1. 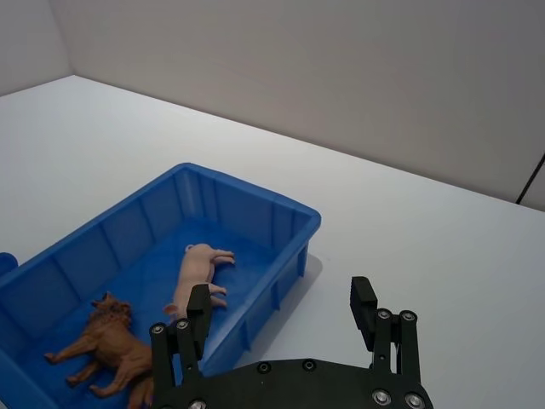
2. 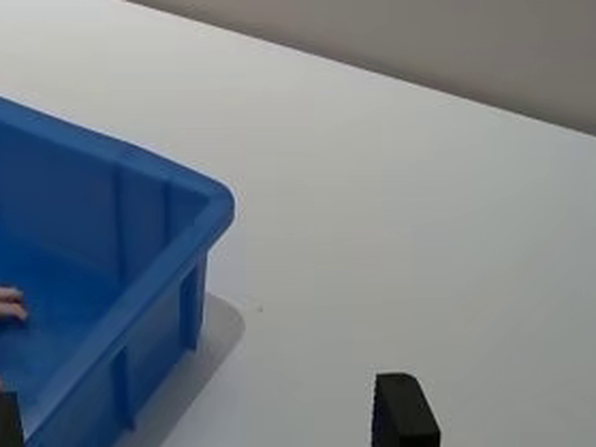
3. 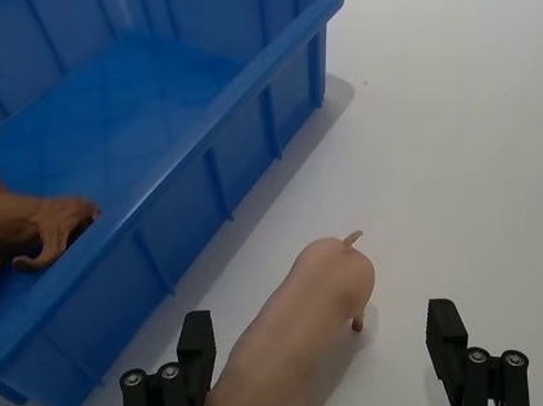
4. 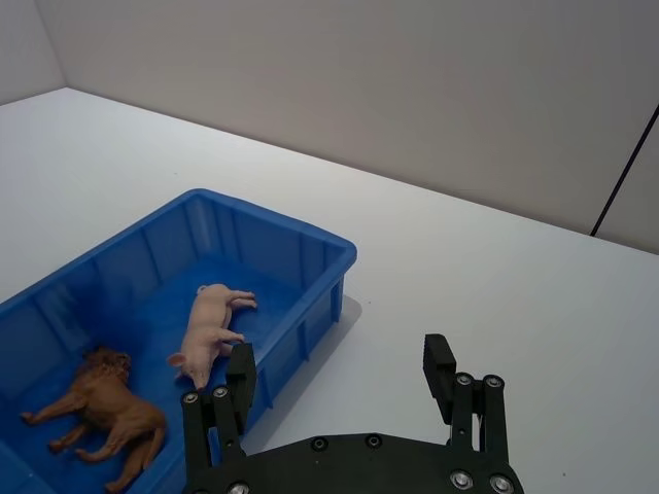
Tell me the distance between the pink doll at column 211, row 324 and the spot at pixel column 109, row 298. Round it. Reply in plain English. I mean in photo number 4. That's roughly 4 inches.
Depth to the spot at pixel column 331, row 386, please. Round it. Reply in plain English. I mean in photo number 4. The spot at pixel column 331, row 386 sits about 12 inches away.
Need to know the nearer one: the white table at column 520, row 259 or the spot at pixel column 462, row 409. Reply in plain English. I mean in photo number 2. The spot at pixel column 462, row 409 is closer to the camera.
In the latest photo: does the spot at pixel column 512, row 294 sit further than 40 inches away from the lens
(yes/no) no
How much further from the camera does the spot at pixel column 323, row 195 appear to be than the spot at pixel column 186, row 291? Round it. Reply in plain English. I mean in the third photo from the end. Something like 5 inches.
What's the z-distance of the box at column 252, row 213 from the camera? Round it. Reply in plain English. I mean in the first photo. Close to 14 inches.
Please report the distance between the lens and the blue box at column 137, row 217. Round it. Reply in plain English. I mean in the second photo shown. 13 inches.
